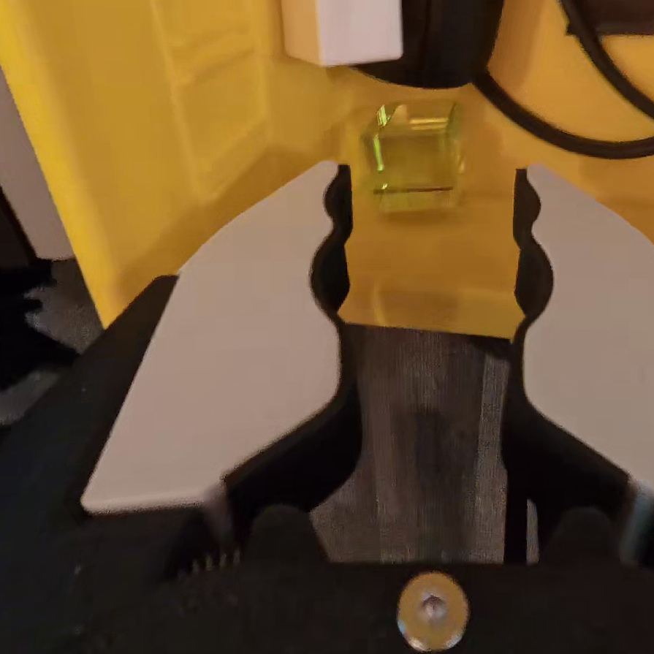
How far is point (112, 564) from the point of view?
68mm

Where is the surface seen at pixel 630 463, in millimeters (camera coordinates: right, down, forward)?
(34, 15, 64)

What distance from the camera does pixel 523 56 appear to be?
0.474 ft

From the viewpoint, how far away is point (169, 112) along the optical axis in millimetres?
105

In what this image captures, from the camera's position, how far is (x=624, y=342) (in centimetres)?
7.6

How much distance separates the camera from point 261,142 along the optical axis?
0.13m

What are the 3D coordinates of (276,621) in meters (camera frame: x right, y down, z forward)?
(-0.003, 0.023, 0.057)

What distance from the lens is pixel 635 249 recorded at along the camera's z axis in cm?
8.9

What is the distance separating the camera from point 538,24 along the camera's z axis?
0.14 m

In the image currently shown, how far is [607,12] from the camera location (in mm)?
128

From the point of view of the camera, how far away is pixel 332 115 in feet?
0.51
